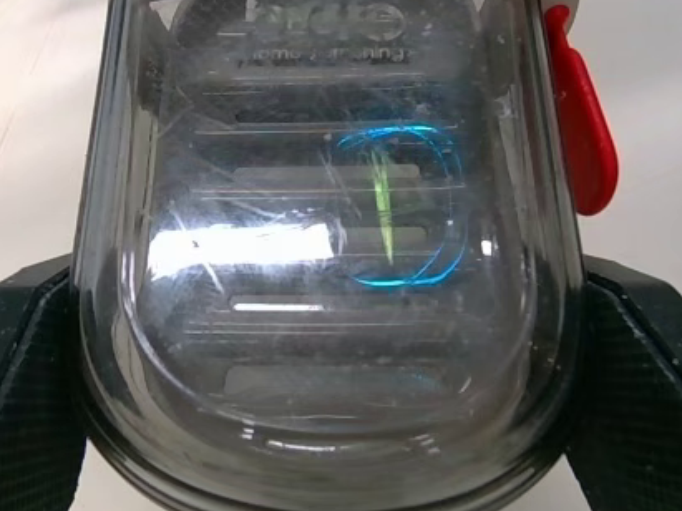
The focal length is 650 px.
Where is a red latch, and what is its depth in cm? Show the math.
Location: (579, 135)
Opposite edges: (564, 8), (600, 210)
Size in pixels = sqrt((600 - 564)^2 + (210 - 8)^2) = 205 px
Real size: about 3.2 cm
Depth = focal length * real size / size in pixels = 650 * 3.2 / 205 = 10.1 cm
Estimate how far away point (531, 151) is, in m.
0.083
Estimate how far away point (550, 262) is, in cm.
7.8
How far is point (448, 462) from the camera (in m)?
0.072
